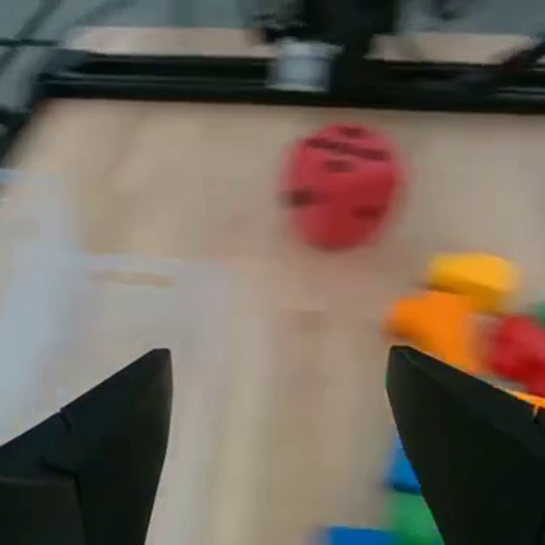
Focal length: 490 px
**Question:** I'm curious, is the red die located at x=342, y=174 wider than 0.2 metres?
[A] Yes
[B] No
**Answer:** B

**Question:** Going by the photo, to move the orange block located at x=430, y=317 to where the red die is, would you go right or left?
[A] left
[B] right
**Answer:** A

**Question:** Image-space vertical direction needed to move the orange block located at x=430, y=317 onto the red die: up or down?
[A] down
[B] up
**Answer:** B

